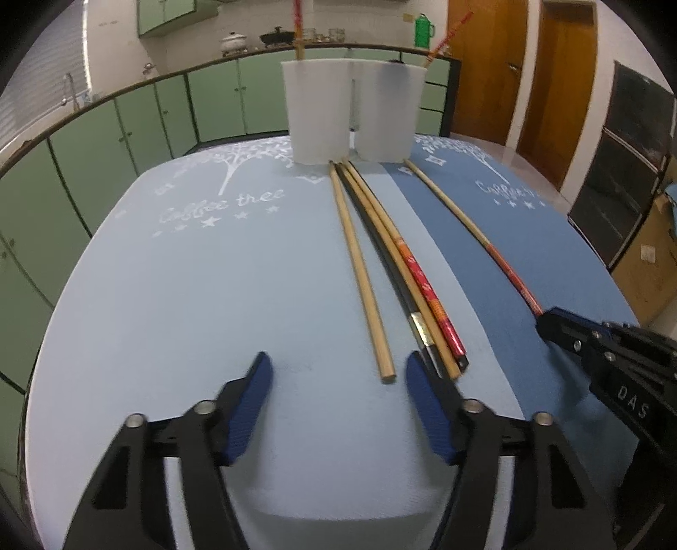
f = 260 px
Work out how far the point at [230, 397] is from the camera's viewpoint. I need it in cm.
8.0
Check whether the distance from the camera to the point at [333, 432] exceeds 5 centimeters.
yes
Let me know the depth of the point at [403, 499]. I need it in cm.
8.1
